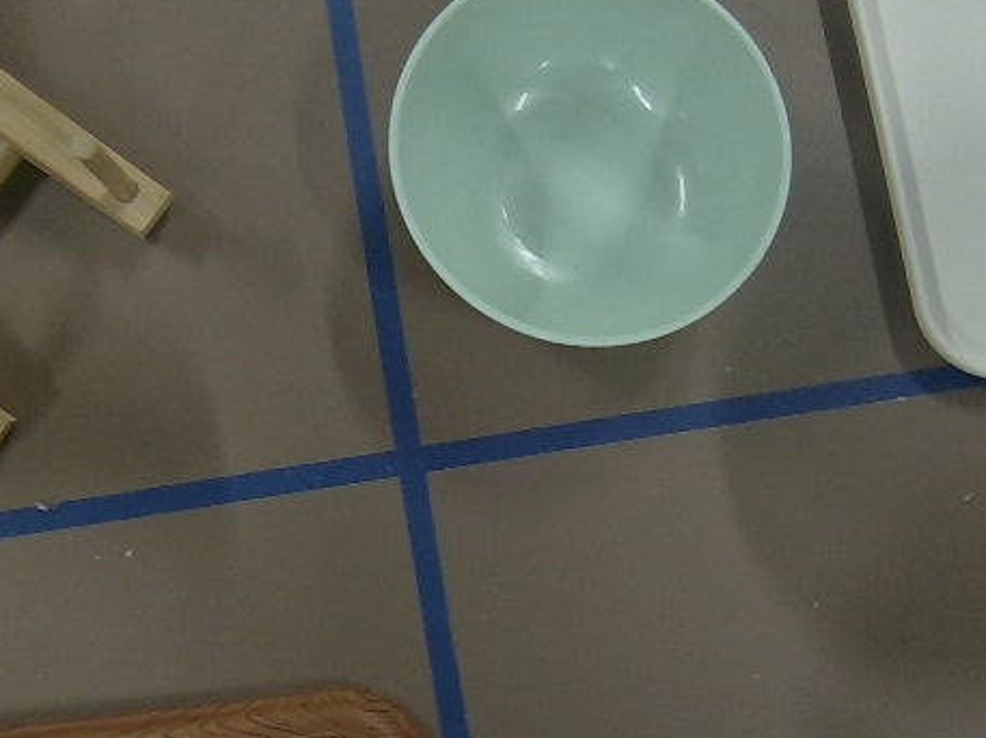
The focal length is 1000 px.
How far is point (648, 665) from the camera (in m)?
0.378
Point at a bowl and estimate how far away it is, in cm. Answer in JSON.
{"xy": [594, 156], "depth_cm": 37.7}
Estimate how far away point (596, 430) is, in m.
0.384
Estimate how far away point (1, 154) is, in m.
0.371
